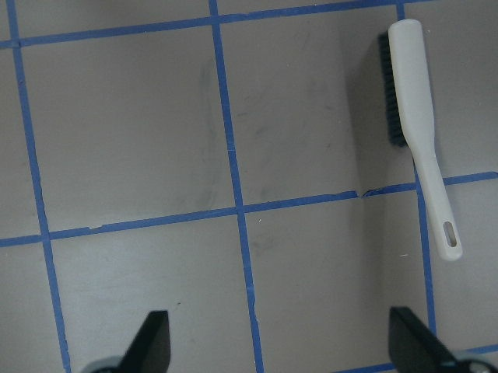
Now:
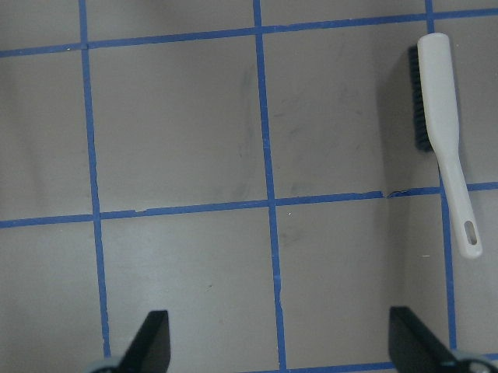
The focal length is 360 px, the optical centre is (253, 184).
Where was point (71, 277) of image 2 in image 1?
[21, 305]
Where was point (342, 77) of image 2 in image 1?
[309, 69]
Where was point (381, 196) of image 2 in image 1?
[356, 196]
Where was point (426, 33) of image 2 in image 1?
[396, 18]
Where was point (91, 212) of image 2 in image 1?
[39, 232]
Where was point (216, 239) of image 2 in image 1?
[182, 253]
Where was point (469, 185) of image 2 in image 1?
[445, 179]
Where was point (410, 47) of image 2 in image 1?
[380, 35]
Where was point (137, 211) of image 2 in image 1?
[91, 228]
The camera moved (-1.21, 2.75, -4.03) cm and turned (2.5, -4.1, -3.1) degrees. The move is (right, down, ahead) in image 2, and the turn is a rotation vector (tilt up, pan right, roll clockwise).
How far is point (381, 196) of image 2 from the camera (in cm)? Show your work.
Same point in image 1: (356, 196)
Lens distortion: small
With the camera's turn undone = (356, 196) rotated by (-2.5, 4.1, 3.1) degrees = (384, 219)
Shift in y = 219 - 196 = 23 px
Pixels from centre = 219 - 184 = 35 px
Depth = (focal length × move down - pixels from centre × move ahead) / shift = (360 × 2.75 - 35 × (-4.03)) / 23 = (990 - (-141.05)) / 23 = 1131.05 / 23 = 49.2 cm
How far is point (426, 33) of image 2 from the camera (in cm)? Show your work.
Same point in image 1: (396, 18)
Lens distortion: small
With the camera's turn undone = (396, 18) rotated by (-2.5, 4.1, 3.1) degrees = (432, 40)
Shift in y = 40 - 33 = 7 px, too small to triangulate
Depth by eye ≈ 49.8 cm
